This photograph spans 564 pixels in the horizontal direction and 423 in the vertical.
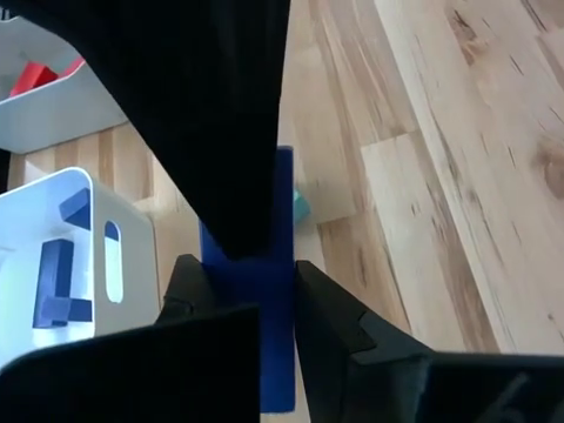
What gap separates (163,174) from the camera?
0.338m

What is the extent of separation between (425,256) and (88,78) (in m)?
0.290

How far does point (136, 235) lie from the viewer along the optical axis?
0.951 ft

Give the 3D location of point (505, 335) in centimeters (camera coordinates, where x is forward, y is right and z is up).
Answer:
(22.7, 12.9, -7.2)

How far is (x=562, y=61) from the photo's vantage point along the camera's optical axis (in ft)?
0.871

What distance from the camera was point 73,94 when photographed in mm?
314

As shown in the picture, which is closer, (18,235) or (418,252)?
(418,252)

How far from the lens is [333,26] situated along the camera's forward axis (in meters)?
0.332

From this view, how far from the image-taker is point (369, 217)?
0.891ft

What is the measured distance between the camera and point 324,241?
0.276m

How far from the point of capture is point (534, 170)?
0.250m

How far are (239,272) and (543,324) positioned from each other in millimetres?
210

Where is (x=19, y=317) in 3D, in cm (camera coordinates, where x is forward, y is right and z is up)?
(33.3, -24.2, -9.8)

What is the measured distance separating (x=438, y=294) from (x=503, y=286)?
3.6 centimetres

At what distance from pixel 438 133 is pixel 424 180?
3.7 cm

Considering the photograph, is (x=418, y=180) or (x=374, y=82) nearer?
(x=418, y=180)

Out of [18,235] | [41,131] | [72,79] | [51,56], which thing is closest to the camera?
[72,79]

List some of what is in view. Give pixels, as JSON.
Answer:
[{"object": "blue-purple bar block", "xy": [274, 335]}]
